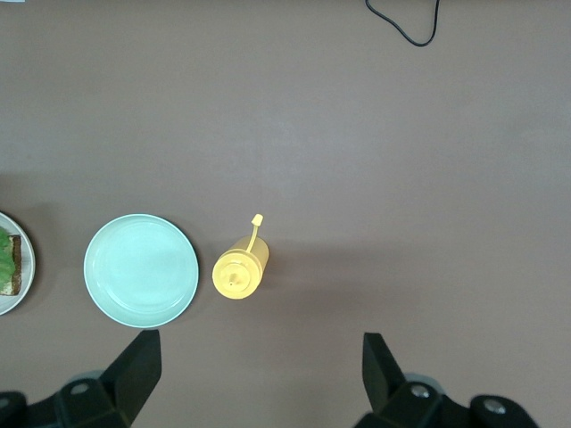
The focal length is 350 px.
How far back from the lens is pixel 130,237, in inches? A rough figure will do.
24 inches
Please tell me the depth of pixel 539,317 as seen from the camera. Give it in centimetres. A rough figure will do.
61 centimetres
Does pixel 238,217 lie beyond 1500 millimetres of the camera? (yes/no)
no
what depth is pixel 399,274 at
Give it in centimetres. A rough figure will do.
60 centimetres
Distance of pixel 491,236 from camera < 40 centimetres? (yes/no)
no
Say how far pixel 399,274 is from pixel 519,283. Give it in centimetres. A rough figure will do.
21 centimetres
